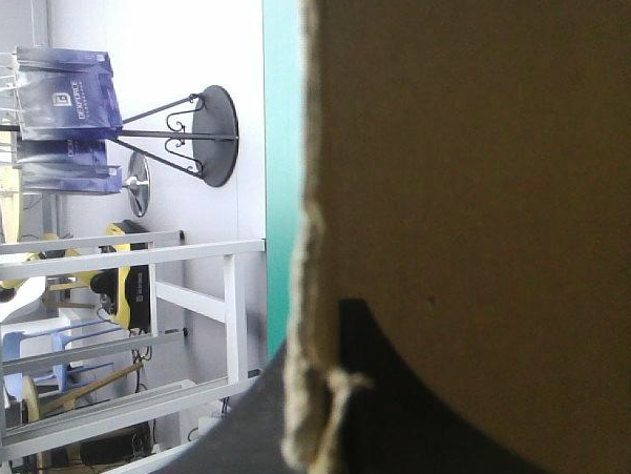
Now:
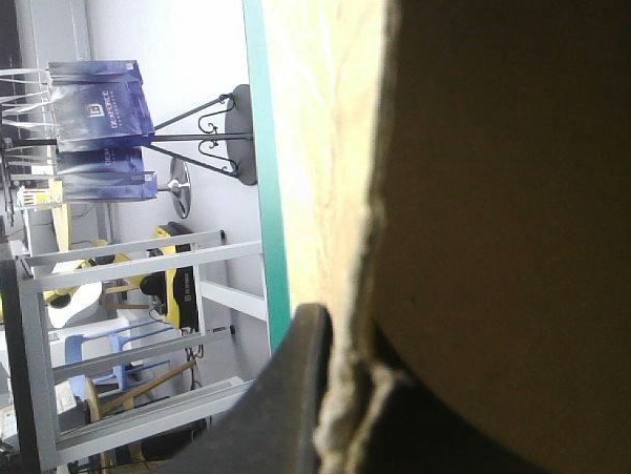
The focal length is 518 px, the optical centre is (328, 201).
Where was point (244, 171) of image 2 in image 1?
[209, 172]
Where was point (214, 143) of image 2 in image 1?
[181, 142]
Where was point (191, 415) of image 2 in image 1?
[141, 416]
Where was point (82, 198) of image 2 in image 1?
[42, 188]
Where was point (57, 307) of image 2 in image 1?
[1, 301]
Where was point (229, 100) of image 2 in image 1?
[198, 100]
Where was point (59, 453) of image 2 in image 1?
[5, 448]
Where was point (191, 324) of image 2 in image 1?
[141, 325]
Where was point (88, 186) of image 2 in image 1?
[50, 176]
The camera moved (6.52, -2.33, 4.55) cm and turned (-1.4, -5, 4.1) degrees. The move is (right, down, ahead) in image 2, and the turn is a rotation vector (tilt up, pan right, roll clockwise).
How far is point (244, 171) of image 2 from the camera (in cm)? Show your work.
In image 1: (209, 172)
Lens distortion: small
Corrected for the turn = (209, 172) rotated by (1.4, 5, -4.1) degrees = (253, 167)
Shift in x = 253 - 244 = 9 px, too small to triangulate
Estimated depth ≈ 335.7 cm
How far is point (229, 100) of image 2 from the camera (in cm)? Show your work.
In image 1: (198, 100)
Lens distortion: small
Corrected for the turn = (198, 100) rotated by (1.4, 5, -4.1) degrees = (237, 97)
Shift in x = 237 - 229 = 8 px, too small to triangulate
Estimated depth ≈ 330.1 cm
